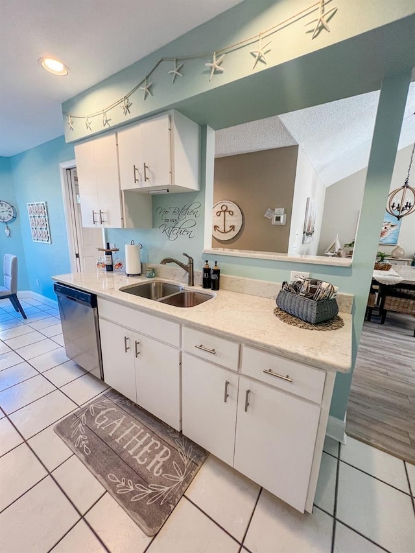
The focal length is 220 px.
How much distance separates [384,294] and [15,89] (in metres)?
4.93

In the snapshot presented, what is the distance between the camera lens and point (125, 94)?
165cm

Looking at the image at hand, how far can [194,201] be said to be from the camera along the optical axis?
190 centimetres

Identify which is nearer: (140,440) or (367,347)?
(140,440)

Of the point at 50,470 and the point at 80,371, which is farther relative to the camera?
the point at 80,371

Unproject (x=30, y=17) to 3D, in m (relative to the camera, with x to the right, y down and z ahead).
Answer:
(-0.98, -1.44, 1.23)

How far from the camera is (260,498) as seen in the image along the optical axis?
121 centimetres

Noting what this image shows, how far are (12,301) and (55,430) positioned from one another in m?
2.61

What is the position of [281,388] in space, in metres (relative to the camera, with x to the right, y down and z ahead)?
(0.34, 0.51, 1.01)

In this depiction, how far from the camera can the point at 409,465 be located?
1401 mm

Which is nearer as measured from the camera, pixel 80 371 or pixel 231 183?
pixel 80 371

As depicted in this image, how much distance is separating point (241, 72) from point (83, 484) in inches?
94.5

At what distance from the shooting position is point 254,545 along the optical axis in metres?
1.03

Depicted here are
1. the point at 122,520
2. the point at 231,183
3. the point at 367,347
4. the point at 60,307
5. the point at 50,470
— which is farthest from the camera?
the point at 231,183

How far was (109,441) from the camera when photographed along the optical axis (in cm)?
150

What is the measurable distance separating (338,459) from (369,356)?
1576mm

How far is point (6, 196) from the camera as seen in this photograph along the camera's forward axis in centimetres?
389

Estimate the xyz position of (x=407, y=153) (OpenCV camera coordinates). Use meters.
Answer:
(4.95, -3.05, 5.48)

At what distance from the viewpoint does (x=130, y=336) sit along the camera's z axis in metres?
1.59

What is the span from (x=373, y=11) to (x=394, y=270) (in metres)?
4.10

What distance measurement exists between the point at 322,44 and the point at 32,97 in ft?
7.95

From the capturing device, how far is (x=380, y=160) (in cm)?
122

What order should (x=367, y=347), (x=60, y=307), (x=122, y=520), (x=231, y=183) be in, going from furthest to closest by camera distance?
1. (x=231, y=183)
2. (x=367, y=347)
3. (x=60, y=307)
4. (x=122, y=520)
